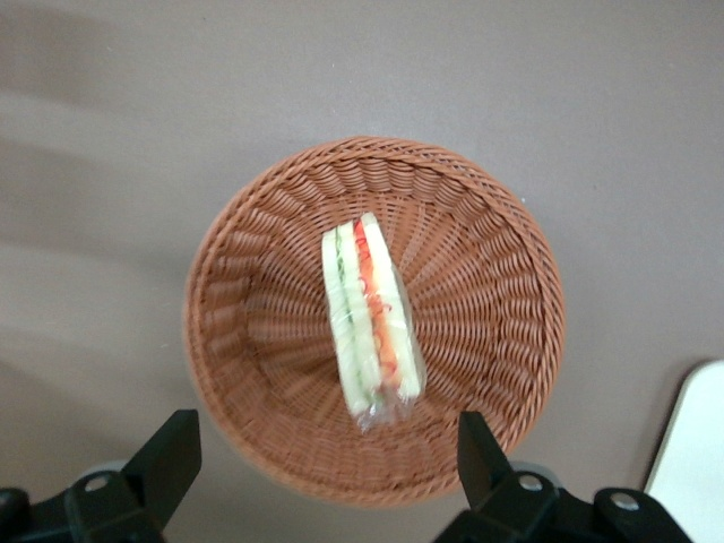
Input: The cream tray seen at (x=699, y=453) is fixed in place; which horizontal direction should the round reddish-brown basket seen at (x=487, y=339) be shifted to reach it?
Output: right
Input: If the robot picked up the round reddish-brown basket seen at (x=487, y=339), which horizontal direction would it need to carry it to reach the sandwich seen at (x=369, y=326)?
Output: left
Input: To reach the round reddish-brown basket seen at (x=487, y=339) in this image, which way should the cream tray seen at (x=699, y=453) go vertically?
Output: up
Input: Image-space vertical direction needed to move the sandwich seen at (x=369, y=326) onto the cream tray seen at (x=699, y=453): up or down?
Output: down
